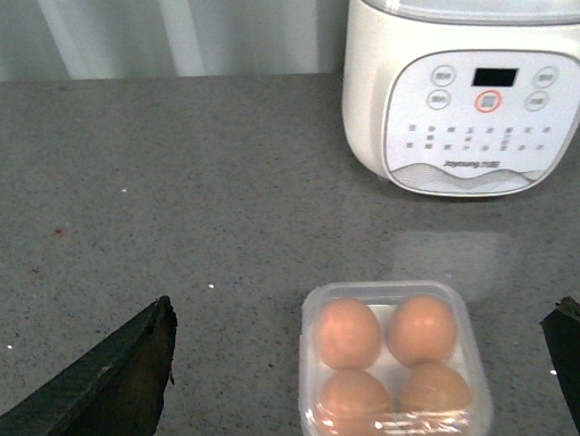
fingertips to the white cooking machine seen at (470, 75): 0.277 m
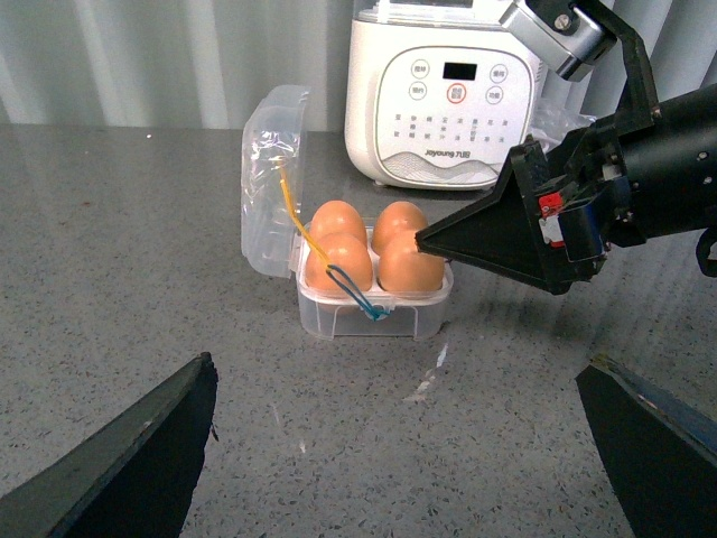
fingertips to the white cooker seen at (448, 67): 0.387 m
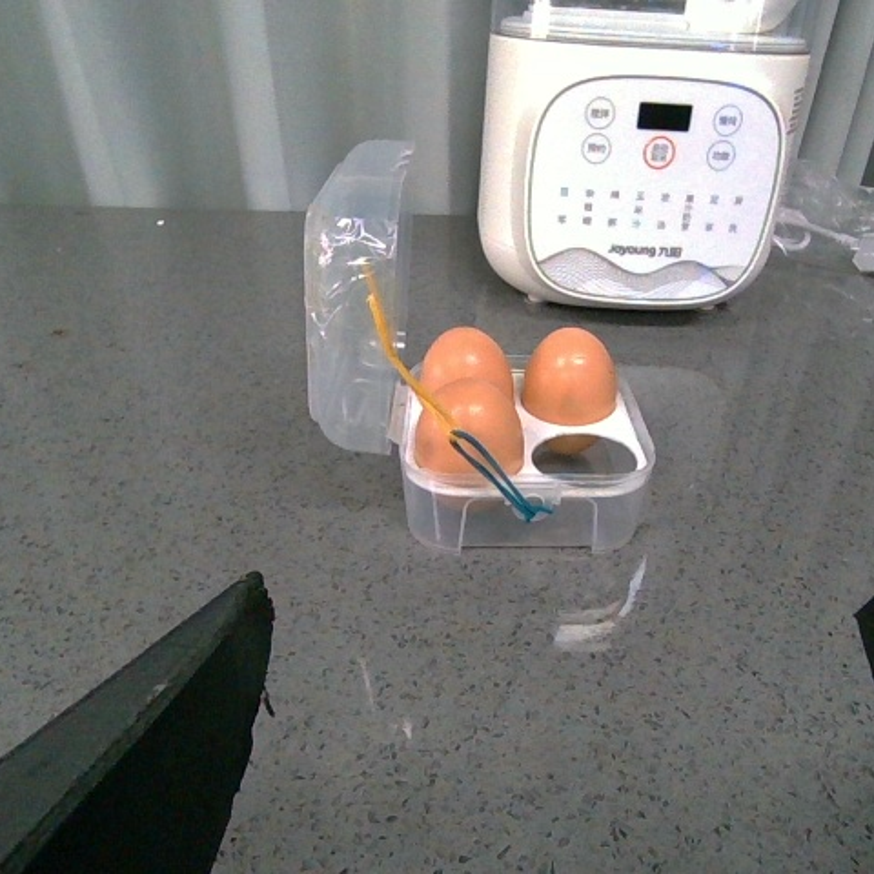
fingertips to the egg carton seen at (530, 516): 0.168 m
